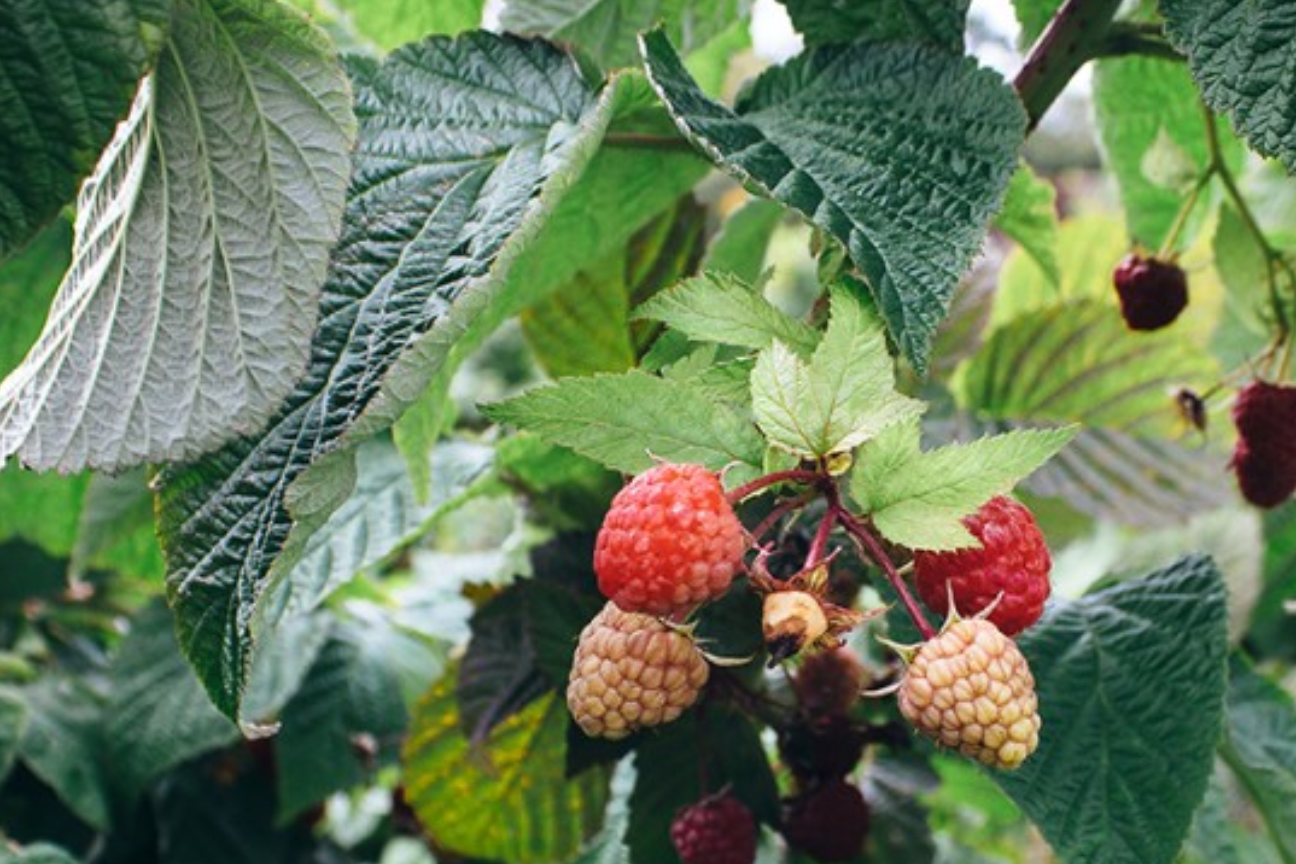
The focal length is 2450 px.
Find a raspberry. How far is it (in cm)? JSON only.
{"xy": [667, 541], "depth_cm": 31.4}
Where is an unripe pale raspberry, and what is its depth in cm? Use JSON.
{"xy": [971, 696], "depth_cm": 31.1}
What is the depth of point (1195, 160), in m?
0.47
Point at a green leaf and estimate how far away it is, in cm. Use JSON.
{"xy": [380, 310], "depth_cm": 33.1}
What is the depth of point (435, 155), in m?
0.35
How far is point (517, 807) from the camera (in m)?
0.49
